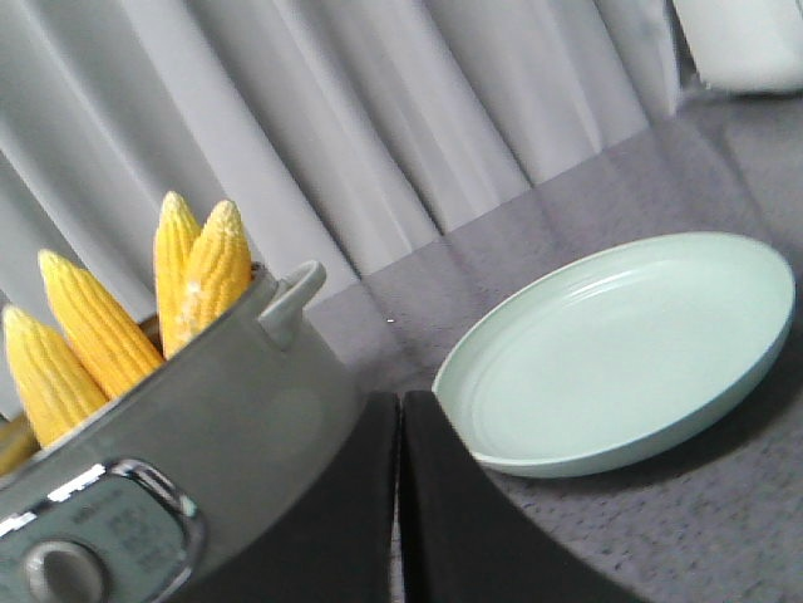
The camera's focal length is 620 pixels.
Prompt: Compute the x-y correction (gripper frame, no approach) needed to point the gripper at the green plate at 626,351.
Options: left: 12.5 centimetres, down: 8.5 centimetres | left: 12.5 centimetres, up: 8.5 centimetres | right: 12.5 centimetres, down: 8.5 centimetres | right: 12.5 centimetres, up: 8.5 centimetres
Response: right: 12.5 centimetres, down: 8.5 centimetres

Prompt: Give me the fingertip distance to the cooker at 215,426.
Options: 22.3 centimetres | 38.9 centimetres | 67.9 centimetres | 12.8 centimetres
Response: 22.3 centimetres

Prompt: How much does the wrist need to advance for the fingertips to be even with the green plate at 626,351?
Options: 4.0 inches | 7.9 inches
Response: 7.9 inches

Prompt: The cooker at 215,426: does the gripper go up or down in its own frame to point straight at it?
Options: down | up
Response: down

